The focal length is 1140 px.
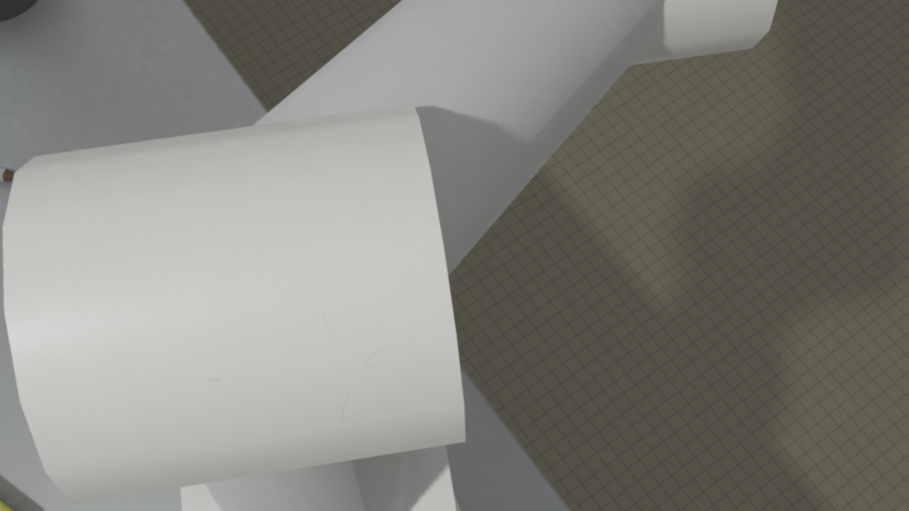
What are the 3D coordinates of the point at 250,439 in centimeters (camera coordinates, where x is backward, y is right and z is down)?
(-31.1, -5.6, 5.1)

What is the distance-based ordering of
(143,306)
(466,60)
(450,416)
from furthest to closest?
1. (466,60)
2. (450,416)
3. (143,306)

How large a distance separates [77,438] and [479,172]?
0.149 m

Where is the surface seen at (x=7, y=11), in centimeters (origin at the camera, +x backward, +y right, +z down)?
(-83.6, -32.9, -18.0)

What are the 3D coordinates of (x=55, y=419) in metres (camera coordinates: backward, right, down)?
(-0.299, -0.105, 0.043)

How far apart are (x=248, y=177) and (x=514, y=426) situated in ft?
3.856

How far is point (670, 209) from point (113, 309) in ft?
4.384

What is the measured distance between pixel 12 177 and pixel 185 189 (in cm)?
53.4

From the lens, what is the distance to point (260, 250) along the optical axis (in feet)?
0.986

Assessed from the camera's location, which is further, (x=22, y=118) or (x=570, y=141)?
(x=570, y=141)

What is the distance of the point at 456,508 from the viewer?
680 mm

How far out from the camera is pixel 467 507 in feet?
2.338

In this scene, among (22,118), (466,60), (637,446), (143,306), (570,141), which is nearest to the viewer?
(143,306)

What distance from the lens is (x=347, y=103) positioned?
35.5 centimetres

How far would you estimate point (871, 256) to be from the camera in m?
1.548

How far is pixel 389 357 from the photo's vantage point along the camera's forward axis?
0.304m

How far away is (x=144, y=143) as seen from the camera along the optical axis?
0.340m

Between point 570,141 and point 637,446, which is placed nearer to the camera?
point 637,446

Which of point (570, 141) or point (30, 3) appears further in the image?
point (570, 141)

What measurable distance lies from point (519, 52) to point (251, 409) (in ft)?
0.527

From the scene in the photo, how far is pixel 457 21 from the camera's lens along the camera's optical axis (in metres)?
0.390

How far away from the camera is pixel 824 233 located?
1.560m

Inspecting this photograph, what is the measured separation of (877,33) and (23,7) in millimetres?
1275
